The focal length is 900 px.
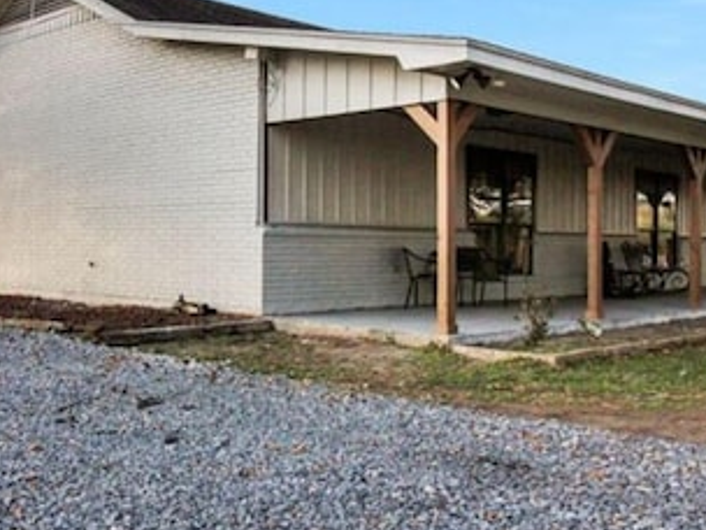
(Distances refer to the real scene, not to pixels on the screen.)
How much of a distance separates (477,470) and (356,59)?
5.99 metres

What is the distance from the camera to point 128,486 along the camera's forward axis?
12.1 feet

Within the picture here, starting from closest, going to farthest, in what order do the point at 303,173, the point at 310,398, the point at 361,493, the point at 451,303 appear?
the point at 361,493
the point at 310,398
the point at 451,303
the point at 303,173

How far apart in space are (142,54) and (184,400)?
7199 millimetres

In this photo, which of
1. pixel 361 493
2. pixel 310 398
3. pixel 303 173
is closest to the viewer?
pixel 361 493

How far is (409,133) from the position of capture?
12224mm

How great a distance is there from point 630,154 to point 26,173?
10189 millimetres

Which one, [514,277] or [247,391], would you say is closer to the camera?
[247,391]

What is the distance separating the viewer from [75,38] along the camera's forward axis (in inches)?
495

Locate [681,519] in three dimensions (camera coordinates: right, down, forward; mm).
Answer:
(1210, 953, 3619)

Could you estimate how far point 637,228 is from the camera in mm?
16964

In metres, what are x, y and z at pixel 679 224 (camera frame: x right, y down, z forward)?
(6.05, -0.77, 18.16)

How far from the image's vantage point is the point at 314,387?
6437 mm

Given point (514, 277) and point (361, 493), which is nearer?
point (361, 493)

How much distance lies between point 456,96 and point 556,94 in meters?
1.67

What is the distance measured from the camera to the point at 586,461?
177 inches

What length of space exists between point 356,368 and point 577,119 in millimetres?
4582

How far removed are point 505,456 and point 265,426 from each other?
1.29 metres

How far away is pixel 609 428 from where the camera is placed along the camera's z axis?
5421 millimetres

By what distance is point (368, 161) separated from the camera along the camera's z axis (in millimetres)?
11604

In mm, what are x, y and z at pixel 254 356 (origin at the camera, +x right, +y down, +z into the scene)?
(-881, 810, 7942)

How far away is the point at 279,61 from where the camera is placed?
10130 mm

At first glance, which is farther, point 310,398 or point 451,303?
point 451,303
